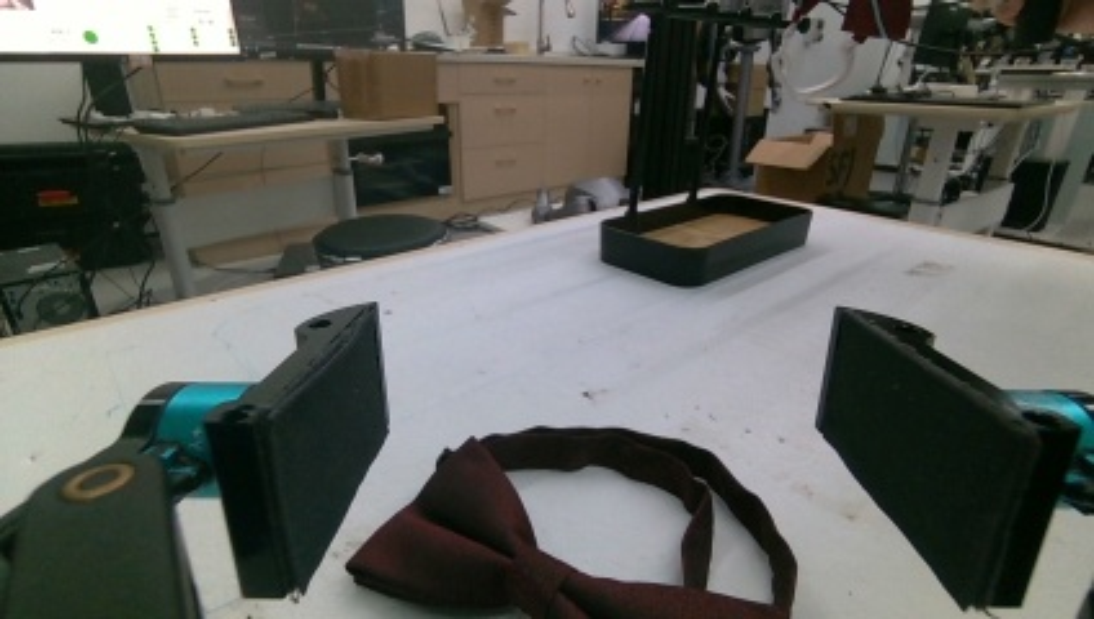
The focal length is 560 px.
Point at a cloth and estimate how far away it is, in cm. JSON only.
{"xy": [452, 558], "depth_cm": 16.0}
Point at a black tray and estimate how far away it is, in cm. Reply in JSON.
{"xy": [682, 254], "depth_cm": 39.8}
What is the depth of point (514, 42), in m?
3.119
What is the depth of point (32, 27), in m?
1.186
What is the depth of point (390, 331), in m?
0.335
